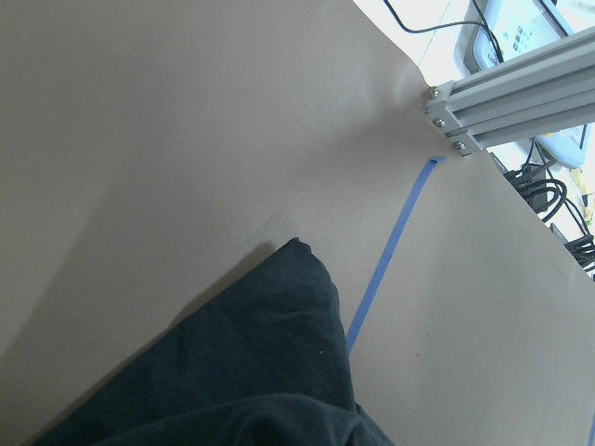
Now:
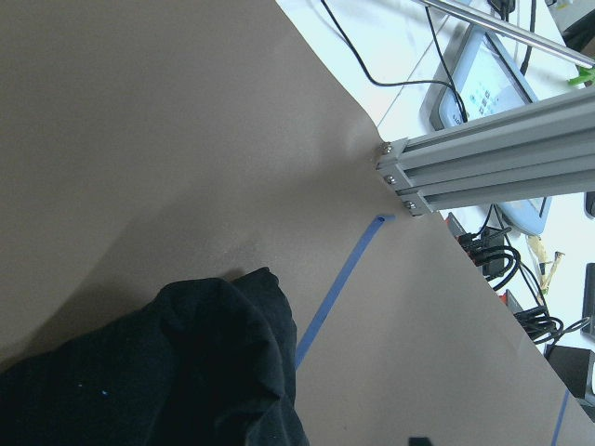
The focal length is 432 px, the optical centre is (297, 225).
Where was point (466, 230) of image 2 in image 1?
[508, 169]
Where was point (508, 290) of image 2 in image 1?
[552, 224]
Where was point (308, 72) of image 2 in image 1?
[353, 26]
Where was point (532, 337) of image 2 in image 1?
[582, 265]
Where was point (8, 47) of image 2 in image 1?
[97, 34]
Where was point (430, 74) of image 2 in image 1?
[461, 15]
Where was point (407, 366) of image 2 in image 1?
[468, 298]
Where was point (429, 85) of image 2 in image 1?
[461, 27]
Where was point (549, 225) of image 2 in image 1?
[588, 156]
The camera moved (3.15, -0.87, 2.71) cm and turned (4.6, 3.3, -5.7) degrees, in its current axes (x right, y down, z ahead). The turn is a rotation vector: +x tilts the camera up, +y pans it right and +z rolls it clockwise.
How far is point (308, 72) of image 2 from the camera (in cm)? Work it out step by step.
Match in image 1: (353, 26)
Lens distortion: small
With the camera's turn undone = (353, 26) rotated by (-4.6, -3.3, 5.7) degrees = (344, 73)
Shift in x = 344 - 308 = 36 px
Pixels from centre = 344 - 297 = 47 px
Depth = (focal length × move right - pixels from centre × move ahead) / shift = (432 × 3.15 - 47 × 2.71) / 36 = (1360.8 - 127.37) / 36 = 1233.43 / 36 = 34.3 cm
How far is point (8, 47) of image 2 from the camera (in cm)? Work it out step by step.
Match in image 1: (97, 34)
Lens distortion: small
With the camera's turn undone = (97, 34) rotated by (-4.6, -3.3, 5.7) degrees = (92, 50)
Shift in x = 92 - 8 = 84 px
Pixels from centre = 92 - 297 = -205 px
Depth = (focal length × move right - pixels from centre × move ahead) / shift = (432 × 3.15 - (-205) × 2.71) / 84 = (1360.8 - (-555.55)) / 84 = 1916.35 / 84 = 22.8 cm
